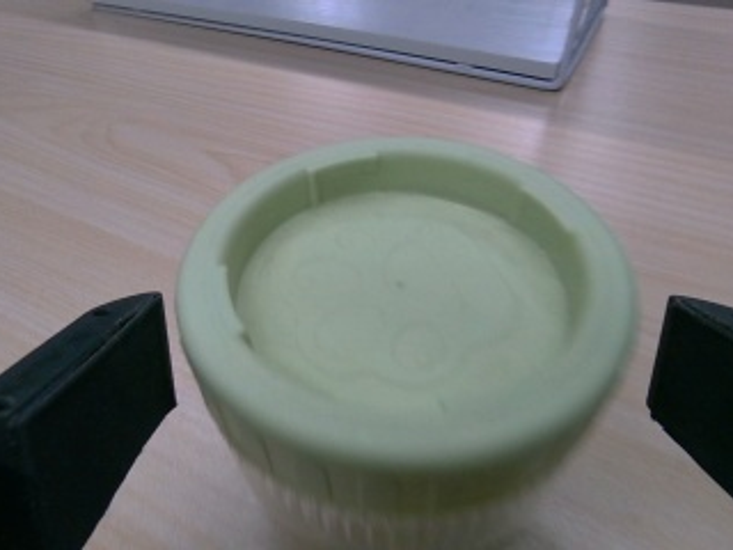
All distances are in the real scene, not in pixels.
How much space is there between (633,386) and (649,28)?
32.0 centimetres

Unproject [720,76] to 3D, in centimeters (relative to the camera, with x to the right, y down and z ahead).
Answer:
(21.3, -11.9, 29.9)

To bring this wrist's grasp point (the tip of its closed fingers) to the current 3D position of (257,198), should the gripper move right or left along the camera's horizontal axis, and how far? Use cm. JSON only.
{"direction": "left", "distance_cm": 3.2}

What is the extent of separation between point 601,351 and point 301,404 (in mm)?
51

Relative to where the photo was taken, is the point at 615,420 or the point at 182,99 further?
the point at 182,99

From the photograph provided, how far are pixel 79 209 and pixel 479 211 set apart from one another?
191 mm

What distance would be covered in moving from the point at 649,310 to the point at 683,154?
0.365 feet

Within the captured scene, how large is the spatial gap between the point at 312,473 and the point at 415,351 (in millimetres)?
29

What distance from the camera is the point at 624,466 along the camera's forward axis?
138 mm

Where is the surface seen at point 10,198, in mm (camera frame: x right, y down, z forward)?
(-169, -36, 233)

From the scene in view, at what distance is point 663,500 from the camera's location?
0.131 m

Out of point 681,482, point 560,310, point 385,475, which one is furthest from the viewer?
point 681,482

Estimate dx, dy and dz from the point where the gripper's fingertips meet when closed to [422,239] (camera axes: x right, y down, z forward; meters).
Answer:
(0.005, -0.015, 0.001)

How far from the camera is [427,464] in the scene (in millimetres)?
73

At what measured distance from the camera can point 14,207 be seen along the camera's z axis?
227mm

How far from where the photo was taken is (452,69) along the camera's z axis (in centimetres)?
31.2

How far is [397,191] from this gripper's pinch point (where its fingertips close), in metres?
0.029

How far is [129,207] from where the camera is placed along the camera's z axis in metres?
0.224

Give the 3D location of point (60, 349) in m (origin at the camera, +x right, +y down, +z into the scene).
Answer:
(-0.042, 0.010, 0.067)

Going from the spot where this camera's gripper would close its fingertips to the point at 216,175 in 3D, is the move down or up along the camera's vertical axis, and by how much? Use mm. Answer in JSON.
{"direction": "up", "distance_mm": 55}

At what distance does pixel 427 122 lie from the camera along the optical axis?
0.270m

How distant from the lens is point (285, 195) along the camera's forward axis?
4.48 inches

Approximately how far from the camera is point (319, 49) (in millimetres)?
347

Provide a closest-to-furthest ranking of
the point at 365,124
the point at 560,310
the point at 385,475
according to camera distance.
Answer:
the point at 385,475, the point at 560,310, the point at 365,124

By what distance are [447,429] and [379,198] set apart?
0.210ft

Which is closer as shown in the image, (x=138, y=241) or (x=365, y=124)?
(x=138, y=241)

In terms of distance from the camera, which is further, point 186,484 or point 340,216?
point 186,484
